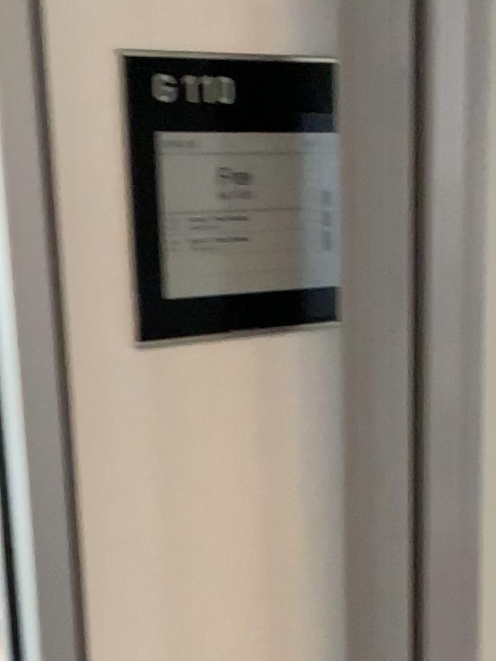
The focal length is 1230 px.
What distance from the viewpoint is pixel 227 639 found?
1.03 meters

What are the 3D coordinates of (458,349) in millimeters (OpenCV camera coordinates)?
(156, 14, 911)

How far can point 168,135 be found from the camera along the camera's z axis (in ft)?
3.12

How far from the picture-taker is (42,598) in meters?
0.95

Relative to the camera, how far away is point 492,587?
120 centimetres

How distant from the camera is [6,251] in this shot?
2.97 feet

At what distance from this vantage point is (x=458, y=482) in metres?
0.92

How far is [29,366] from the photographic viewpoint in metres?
0.92

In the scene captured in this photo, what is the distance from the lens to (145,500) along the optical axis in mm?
979

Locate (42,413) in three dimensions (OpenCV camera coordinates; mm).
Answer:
(-154, 62, 926)

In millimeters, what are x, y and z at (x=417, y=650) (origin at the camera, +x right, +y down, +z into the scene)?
(133, 251, 945)

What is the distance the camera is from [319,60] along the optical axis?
1016 millimetres
